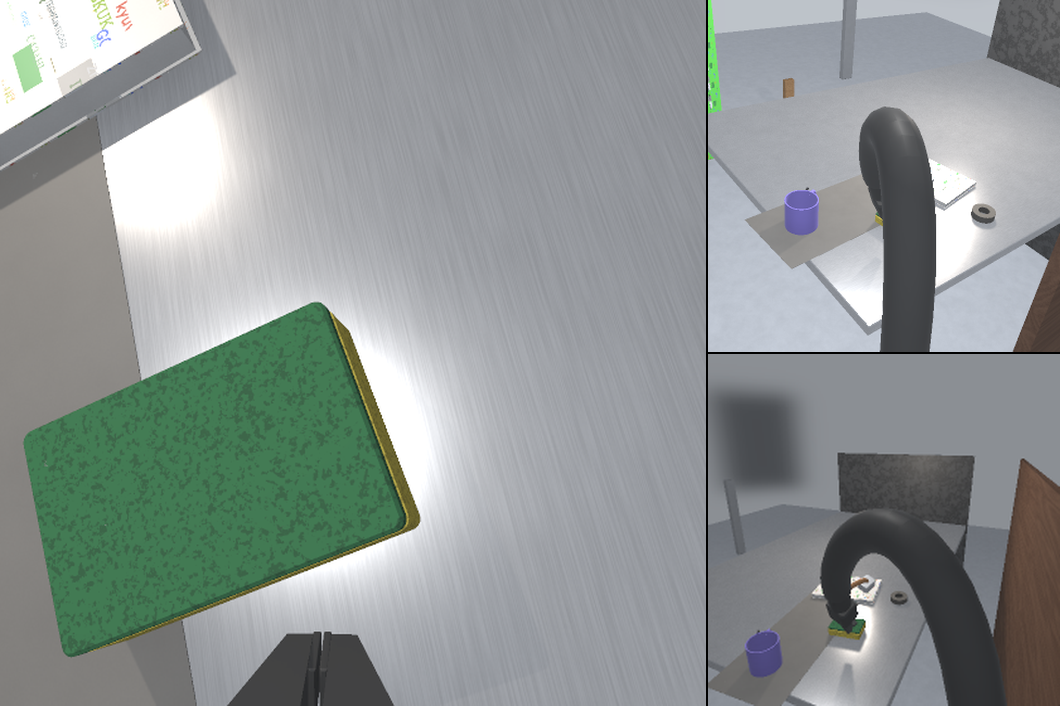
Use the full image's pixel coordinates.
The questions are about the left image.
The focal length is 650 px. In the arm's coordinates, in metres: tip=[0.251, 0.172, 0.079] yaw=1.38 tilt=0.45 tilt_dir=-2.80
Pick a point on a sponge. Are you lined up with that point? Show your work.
Sponge: at (213, 480)
Where the gripper would land: (367, 623)
Error right in the picture ≈ -0.037 m
Error up in the picture ≈ 0.040 m
Picture right, in the arm's axes = (cos(yaw), sin(yaw)) = (cos(1.38), sin(1.38)) = (0.190, 0.982)
Picture up, in the arm's axes = (-sin(yaw), cos(yaw)) = (-0.982, 0.190)
Move = error right × picture right + error up × picture up = -0.037 × (0.190, 0.982) + 0.040 × (-0.982, 0.190) = (-0.046, -0.029) m
New position = tip + move = (0.251, 0.172) + (-0.046, -0.029) = (0.205, 0.143) m
Length of the move = √((-0.046)² + (-0.029)²) = 0.054 m
Lined up (within 0.02 m)? 0.054 ≥ 0.02, so no
